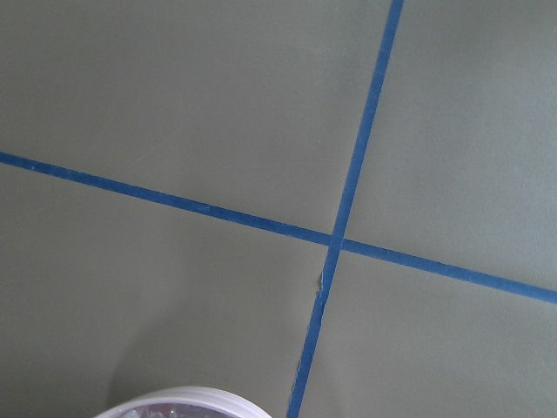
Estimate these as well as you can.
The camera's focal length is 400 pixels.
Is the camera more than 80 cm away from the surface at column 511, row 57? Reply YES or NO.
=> NO
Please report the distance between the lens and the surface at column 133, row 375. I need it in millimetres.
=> That's 359 mm.
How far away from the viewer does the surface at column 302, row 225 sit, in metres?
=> About 0.353 m.
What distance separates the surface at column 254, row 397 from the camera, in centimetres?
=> About 34.8 cm from the camera.
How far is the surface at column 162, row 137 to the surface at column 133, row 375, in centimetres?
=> Around 21.6 cm.
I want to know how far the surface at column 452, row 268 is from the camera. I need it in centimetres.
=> 34.0 cm.
